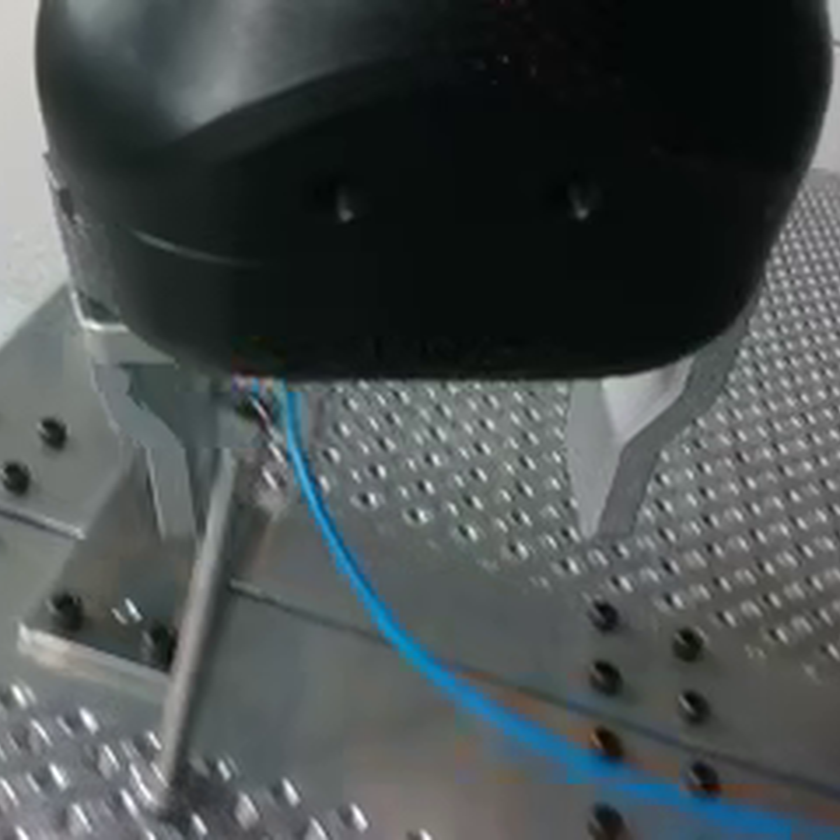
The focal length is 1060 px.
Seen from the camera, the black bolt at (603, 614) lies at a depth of 38.7 centimetres.
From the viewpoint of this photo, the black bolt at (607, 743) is 33.6 centimetres away.
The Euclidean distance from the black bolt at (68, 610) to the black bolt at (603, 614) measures 19.2 centimetres.
